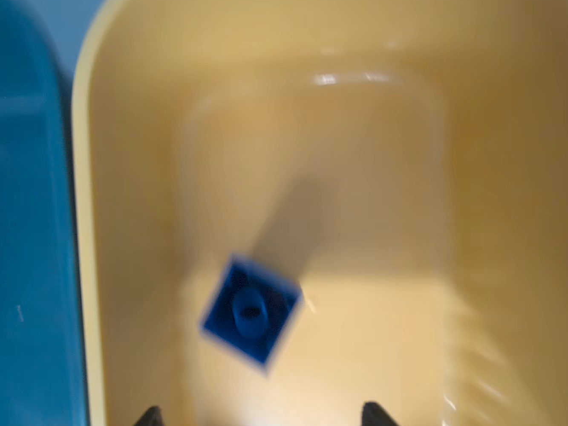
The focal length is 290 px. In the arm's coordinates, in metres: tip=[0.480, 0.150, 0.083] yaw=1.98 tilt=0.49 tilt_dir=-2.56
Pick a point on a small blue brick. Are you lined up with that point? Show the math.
Small blue brick: pixel (250, 313)
Where the gripper would land: (266, 357)
Offset right in the image ≈ -0.004 m
Offset up in the image ≈ 0.029 m
Image right, in the arm's axes = (cos(yaw), sin(yaw)) = (cos(1.98), sin(1.98)) = (-0.398, 0.917)
Image up, in the arm's axes = (-sin(yaw), cos(yaw)) = (-0.917, -0.398)
Move = offset right · image right + offset up · image up = -0.004 · (-0.398, 0.917) + 0.029 · (-0.917, -0.398) = (-0.025, -0.015) m
Goal = tip + move = (0.480, 0.150) + (-0.025, -0.015) = (0.455, 0.135) m
Distance to move = √((-0.025)² + (-0.015)²) = 0.029 m
Lined up (within 0.02 m)? 0.029 ≥ 0.02, so no
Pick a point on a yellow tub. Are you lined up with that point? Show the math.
Yellow tub: pixel (419, 209)
Where the gripper would land: (266, 357)
Offset right in the image ≈ 0.078 m
Offset up in the image ≈ 0.072 m
Image right, in the arm's axes = (cos(yaw), sin(yaw)) = (cos(1.98), sin(1.98)) = (-0.398, 0.917)
Image up, in the arm's axes = (-sin(yaw), cos(yaw)) = (-0.917, -0.398)
Move = offset right · image right + offset up · image up = 0.078 · (-0.398, 0.917) + 0.072 · (-0.917, -0.398) = (-0.097, 0.043) m
Goal = tip + move = (0.480, 0.150) + (-0.097, 0.043) = (0.383, 0.193) m
Distance to move = √((-0.097)² + 0.043²) = 0.106 m
Lined up (within 0.02 m)? 0.106 ≥ 0.02, so no
